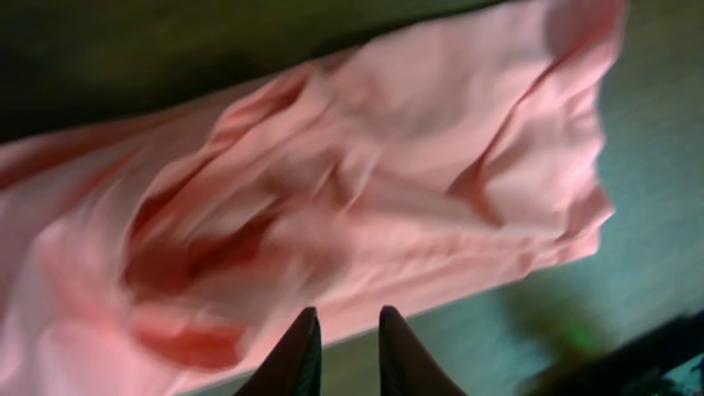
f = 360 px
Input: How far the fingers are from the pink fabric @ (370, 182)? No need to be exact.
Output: approx. 12 centimeters
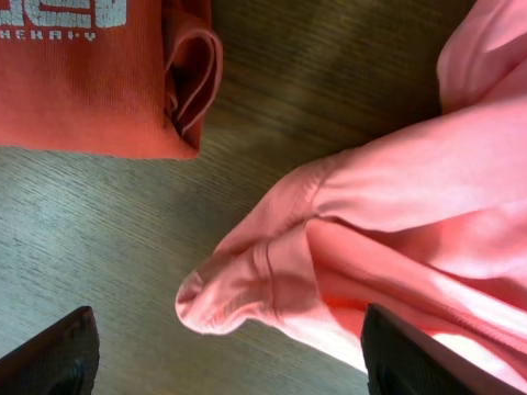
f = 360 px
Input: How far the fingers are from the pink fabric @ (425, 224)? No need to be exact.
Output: approx. 9 centimeters
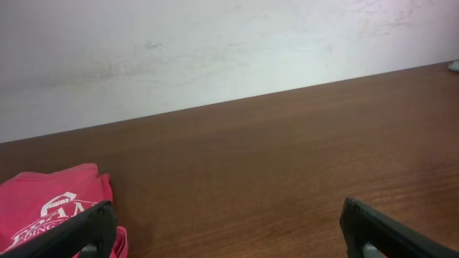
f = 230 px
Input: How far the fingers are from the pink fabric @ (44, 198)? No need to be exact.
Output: approx. 32 centimeters
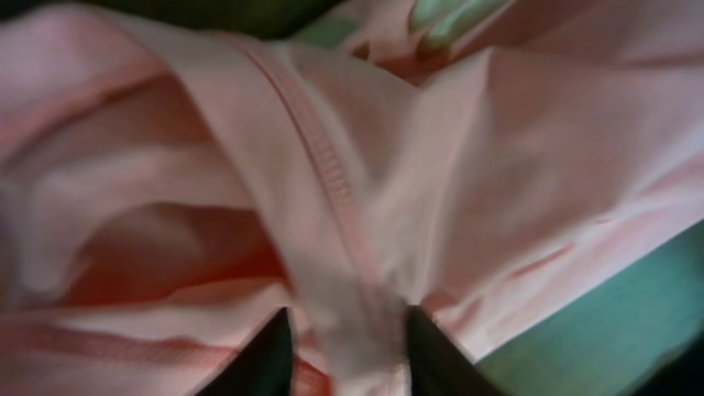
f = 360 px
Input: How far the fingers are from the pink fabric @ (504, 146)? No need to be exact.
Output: approx. 8 centimeters
